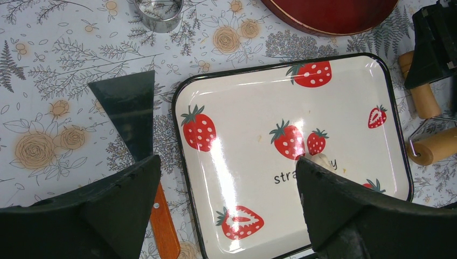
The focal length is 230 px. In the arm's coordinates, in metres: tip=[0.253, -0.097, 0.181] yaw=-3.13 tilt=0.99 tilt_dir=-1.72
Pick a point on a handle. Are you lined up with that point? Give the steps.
Handle: pixel (167, 241)
Spot straight below the gripper: (198, 157)
Offset right in the image: about -0.037 m
Offset up in the image: about -0.103 m
Image right, in the arm's axes = (cos(yaw), sin(yaw)) = (cos(-3.13), sin(-3.13)) = (-1.000, -0.012)
Image up, in the arm's axes = (-sin(yaw), cos(yaw)) = (0.012, -1.000)
Move = offset right * image right + offset up * image up = -0.037 * (-1.000, -0.012) + (-0.103) * (0.012, -1.000) = (0.036, 0.103) m
Goal = tip + move = (0.253, -0.097) + (0.036, 0.103) = (0.289, 0.006) m
Length of the move = sqrt(0.036^2 + 0.103^2) = 0.109 m
Lined up (within 0.02 m)? 0.109 >= 0.02, so no
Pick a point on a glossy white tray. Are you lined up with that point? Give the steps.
Glossy white tray: pixel (242, 148)
Spot straight below the gripper: (198, 157)
Offset right in the image: about 0.061 m
Offset up in the image: about 0.013 m
Image right, in the arm's axes = (cos(yaw), sin(yaw)) = (cos(-3.13), sin(-3.13)) = (-1.000, -0.012)
Image up, in the arm's axes = (-sin(yaw), cos(yaw)) = (0.012, -1.000)
Move = offset right * image right + offset up * image up = 0.061 * (-1.000, -0.012) + 0.013 * (0.012, -1.000) = (-0.061, -0.014) m
Goal = tip + move = (0.253, -0.097) + (-0.061, -0.014) = (0.192, -0.111) m
Length of the move = sqrt((-0.061)^2 + (-0.014)^2) = 0.063 m
Lined up (within 0.02 m)? 0.063 >= 0.02, so no
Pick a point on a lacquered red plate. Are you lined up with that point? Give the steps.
Lacquered red plate: pixel (321, 17)
Spot straight below the gripper: (198, 157)
Offset right in the image: about 0.191 m
Offset up in the image: about 0.222 m
Image right, in the arm's axes = (cos(yaw), sin(yaw)) = (cos(-3.13), sin(-3.13)) = (-1.000, -0.012)
Image up, in the arm's axes = (-sin(yaw), cos(yaw)) = (0.012, -1.000)
Move = offset right * image right + offset up * image up = 0.191 * (-1.000, -0.012) + 0.222 * (0.012, -1.000) = (-0.188, -0.224) m
Goal = tip + move = (0.253, -0.097) + (-0.188, -0.224) = (0.065, -0.321) m
Length of the move = sqrt((-0.188)^2 + (-0.224)^2) = 0.292 m
Lined up (within 0.02 m)? 0.292 >= 0.02, so no
